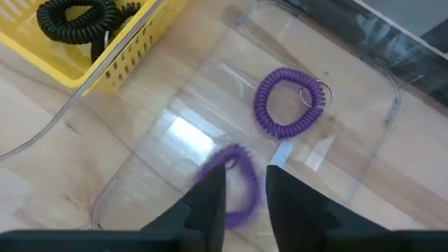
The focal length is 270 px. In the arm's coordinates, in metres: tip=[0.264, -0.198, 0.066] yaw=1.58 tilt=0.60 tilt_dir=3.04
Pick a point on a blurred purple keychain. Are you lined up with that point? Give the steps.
Blurred purple keychain: pixel (240, 164)
Going straight down, the gripper lands at: (227, 181)
Gap right in the image: about 0.009 m
Gap up in the image: about 0.013 m
Image right, in the arm's axes = (cos(yaw), sin(yaw)) = (cos(1.58), sin(1.58)) = (-0.009, 1.000)
Image up, in the arm's axes = (-sin(yaw), cos(yaw)) = (-1.000, -0.009)
Move = gap right * image right + gap up * image up = 0.009 * (-0.009, 1.000) + 0.013 * (-1.000, -0.009) = (-0.013, 0.009) m
Target = tip + move = (0.264, -0.198) + (-0.013, 0.009) = (0.251, -0.189) m
Distance to move = sqrt((-0.013)^2 + 0.009^2) = 0.016 m
Lined up (within 0.02 m)? 0.016 < 0.02, so yes
